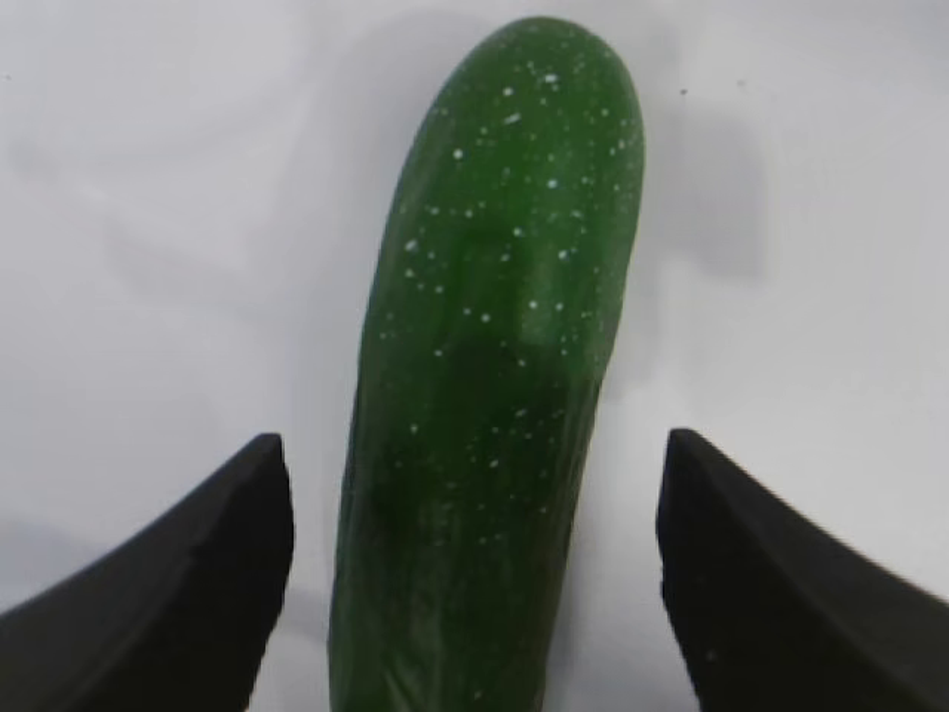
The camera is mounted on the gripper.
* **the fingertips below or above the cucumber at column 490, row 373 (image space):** below
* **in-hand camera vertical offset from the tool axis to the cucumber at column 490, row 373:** up by 0.018 metres
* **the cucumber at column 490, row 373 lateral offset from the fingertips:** right by 0.003 metres
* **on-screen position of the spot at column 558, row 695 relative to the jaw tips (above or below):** below
